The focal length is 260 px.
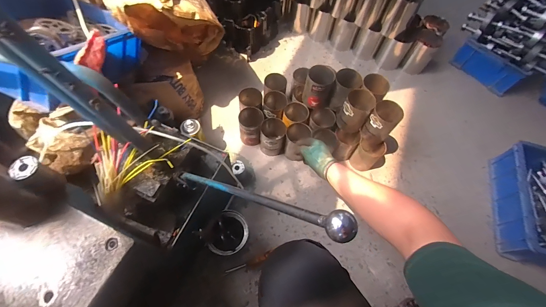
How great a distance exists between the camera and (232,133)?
104.2 cm

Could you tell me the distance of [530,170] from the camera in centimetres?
88.1

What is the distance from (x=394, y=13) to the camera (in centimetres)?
107.5

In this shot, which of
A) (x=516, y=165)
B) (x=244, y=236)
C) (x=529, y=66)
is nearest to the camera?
(x=244, y=236)

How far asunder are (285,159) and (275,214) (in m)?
0.216

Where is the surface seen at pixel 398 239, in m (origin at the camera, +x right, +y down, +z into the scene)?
(0.228, 0.156, 0.469)

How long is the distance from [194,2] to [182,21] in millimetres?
99

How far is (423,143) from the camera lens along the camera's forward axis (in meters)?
1.101

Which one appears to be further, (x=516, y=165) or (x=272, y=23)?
(x=272, y=23)

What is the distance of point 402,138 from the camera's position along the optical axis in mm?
1077

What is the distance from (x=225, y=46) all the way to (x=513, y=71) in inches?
49.23

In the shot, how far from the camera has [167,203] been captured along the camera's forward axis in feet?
1.937

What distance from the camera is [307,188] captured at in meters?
0.950

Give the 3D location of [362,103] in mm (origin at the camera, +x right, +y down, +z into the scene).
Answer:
(298, -167, 863)

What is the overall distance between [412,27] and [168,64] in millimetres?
1025

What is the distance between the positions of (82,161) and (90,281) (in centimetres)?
29.1

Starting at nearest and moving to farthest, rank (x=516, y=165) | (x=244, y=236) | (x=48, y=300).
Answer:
(x=48, y=300), (x=244, y=236), (x=516, y=165)

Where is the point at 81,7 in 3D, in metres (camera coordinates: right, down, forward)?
(-0.561, -0.428, 0.760)

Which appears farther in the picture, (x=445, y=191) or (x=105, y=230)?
(x=445, y=191)

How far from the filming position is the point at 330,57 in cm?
127.6

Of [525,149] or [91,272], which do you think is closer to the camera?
[91,272]

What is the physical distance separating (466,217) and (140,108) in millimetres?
1200

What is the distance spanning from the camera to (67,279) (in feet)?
1.305
